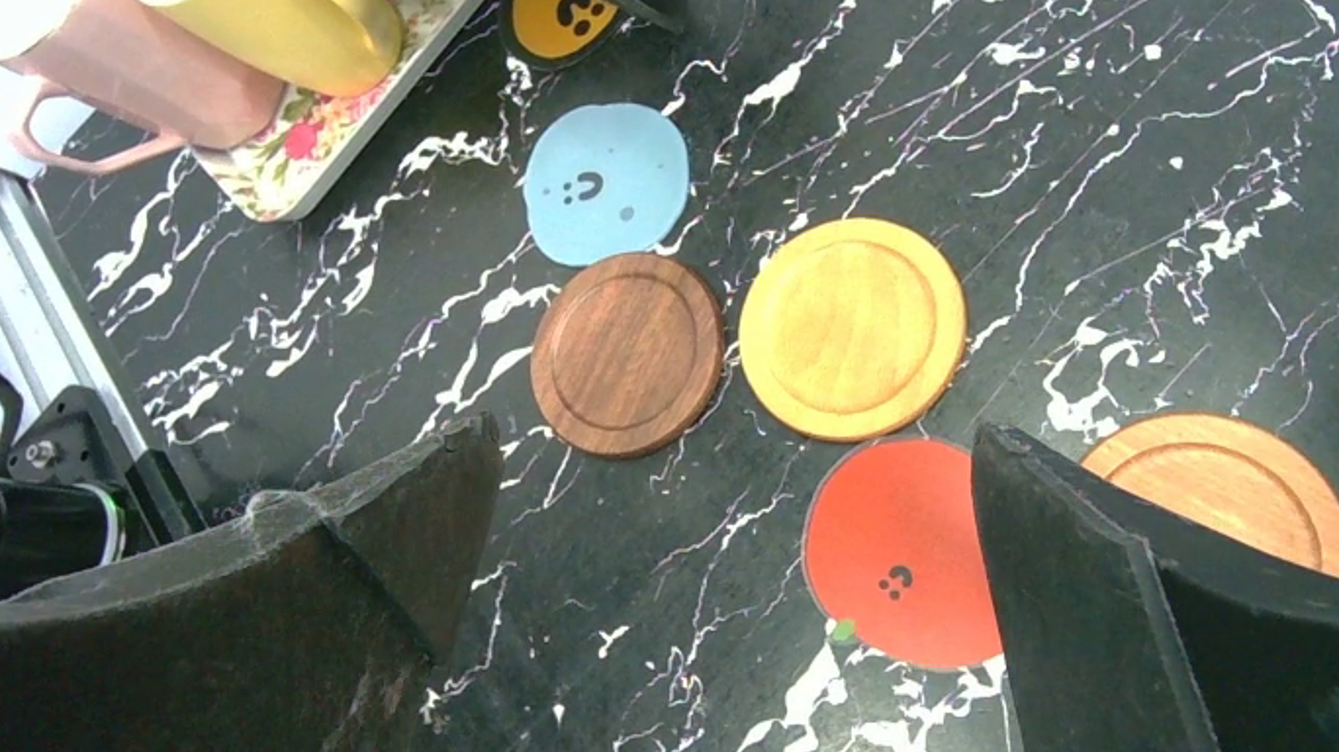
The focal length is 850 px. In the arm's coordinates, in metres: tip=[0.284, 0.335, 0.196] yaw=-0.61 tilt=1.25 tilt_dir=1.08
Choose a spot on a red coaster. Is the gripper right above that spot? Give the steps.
Red coaster: pixel (895, 564)
Spot straight below the gripper: (911, 547)
Error right in the image ≈ -0.006 m
Error up in the image ≈ -0.005 m
Image right, in the arm's axes = (cos(yaw), sin(yaw)) = (cos(-0.61), sin(-0.61)) = (0.820, -0.573)
Image up, in the arm's axes = (-sin(yaw), cos(yaw)) = (0.573, 0.820)
Move = error right × image right + error up × image up = -0.006 × (0.820, -0.573) + (-0.005) × (0.573, 0.820) = (-0.008, -0.001) m
Target = tip + move = (0.284, 0.335) + (-0.008, -0.001) = (0.276, 0.334) m
Length of the move = √((-0.008)² + (-0.001)²) = 0.008 m
Lined up (within 0.02 m)? 0.008 < 0.02, so yes
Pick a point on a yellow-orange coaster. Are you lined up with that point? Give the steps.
Yellow-orange coaster: pixel (854, 310)
Spot straight below the gripper: (911, 547)
Error right in the image ≈ -0.015 m
Error up in the image ≈ 0.090 m
Image right, in the arm's axes = (cos(yaw), sin(yaw)) = (cos(-0.61), sin(-0.61)) = (0.820, -0.573)
Image up, in the arm's axes = (-sin(yaw), cos(yaw)) = (0.573, 0.820)
Move = error right × image right + error up × image up = -0.015 × (0.820, -0.573) + 0.090 × (0.573, 0.820) = (0.039, 0.082) m
Target = tip + move = (0.284, 0.335) + (0.039, 0.082) = (0.323, 0.417) m
Length of the move = √(0.039² + 0.082²) = 0.091 m
Lined up (within 0.02 m)? 0.091 ≥ 0.02, so no
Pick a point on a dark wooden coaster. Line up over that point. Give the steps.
Dark wooden coaster: pixel (629, 341)
Spot straight below the gripper: (911, 547)
Error right in the image ≈ -0.113 m
Error up in the image ≈ 0.090 m
Image right, in the arm's axes = (cos(yaw), sin(yaw)) = (cos(-0.61), sin(-0.61)) = (0.820, -0.573)
Image up, in the arm's axes = (-sin(yaw), cos(yaw)) = (0.573, 0.820)
Move = error right × image right + error up × image up = -0.113 × (0.820, -0.573) + 0.090 × (0.573, 0.820) = (-0.041, 0.139) m
Target = tip + move = (0.284, 0.335) + (-0.041, 0.139) = (0.243, 0.474) m
Length of the move = √((-0.041)² + 0.139²) = 0.145 m
Lined up before the move (within 0.02 m)? 0.145 ≥ 0.02, so no
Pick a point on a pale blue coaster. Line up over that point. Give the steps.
Pale blue coaster: pixel (607, 179)
Spot straight below the gripper: (911, 547)
Error right in the image ≈ -0.129 m
Error up in the image ≈ 0.172 m
Image right, in the arm's axes = (cos(yaw), sin(yaw)) = (cos(-0.61), sin(-0.61)) = (0.820, -0.573)
Image up, in the arm's axes = (-sin(yaw), cos(yaw)) = (0.573, 0.820)
Move = error right × image right + error up × image up = -0.129 × (0.820, -0.573) + 0.172 × (0.573, 0.820) = (-0.007, 0.215) m
Target = tip + move = (0.284, 0.335) + (-0.007, 0.215) = (0.277, 0.550) m
Length of the move = √((-0.007)² + 0.215²) = 0.215 m
Lined up before the move (within 0.02 m)? 0.215 ≥ 0.02, so no
